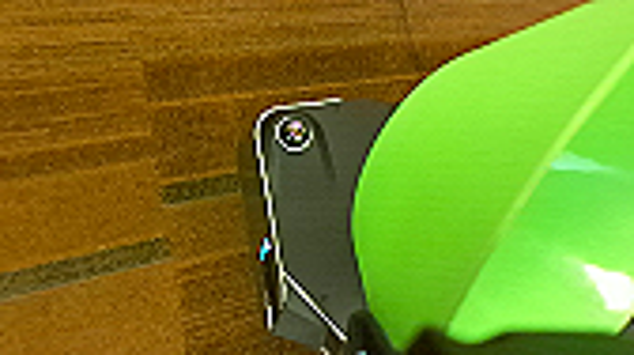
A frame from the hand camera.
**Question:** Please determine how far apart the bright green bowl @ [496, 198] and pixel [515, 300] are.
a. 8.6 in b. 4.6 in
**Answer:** b.

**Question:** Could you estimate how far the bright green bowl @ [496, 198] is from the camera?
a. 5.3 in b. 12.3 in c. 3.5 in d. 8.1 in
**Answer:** c.

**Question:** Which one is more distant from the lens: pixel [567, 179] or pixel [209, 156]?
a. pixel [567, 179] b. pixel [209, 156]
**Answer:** b.

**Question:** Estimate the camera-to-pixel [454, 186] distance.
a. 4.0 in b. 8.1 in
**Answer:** a.

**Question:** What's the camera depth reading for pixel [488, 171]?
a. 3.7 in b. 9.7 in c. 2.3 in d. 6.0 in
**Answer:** a.

